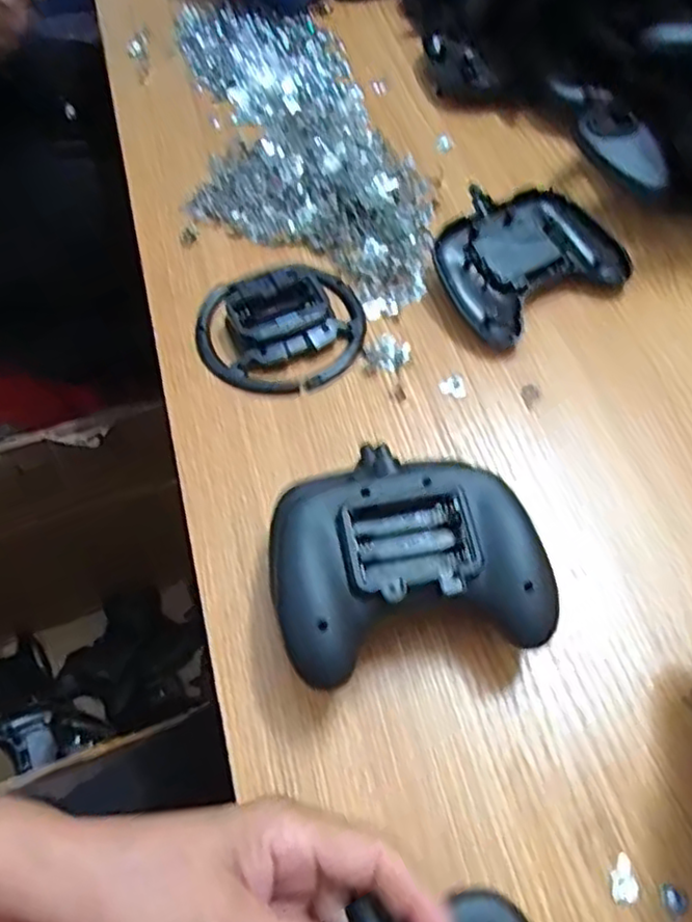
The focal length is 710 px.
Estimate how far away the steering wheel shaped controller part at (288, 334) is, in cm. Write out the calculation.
Endpoints: (195, 329), (367, 329)
Actual size ≈ 10.5 cm
Size in the image = 367 - 195 = 172 px
Depth = focal length * actual size / size in the image = 710 * 10.5 / 172 = 43.3 cm
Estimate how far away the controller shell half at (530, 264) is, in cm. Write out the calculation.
Endpoints: (446, 295), (592, 216)
Actual size ≈ 10.8 cm
Size in the image = sqrt((592 - 446)^2 + (295 - 216)^2) = 166 px
Depth = focal length * actual size / size in the image = 710 * 10.8 / 166 = 46.2 cm
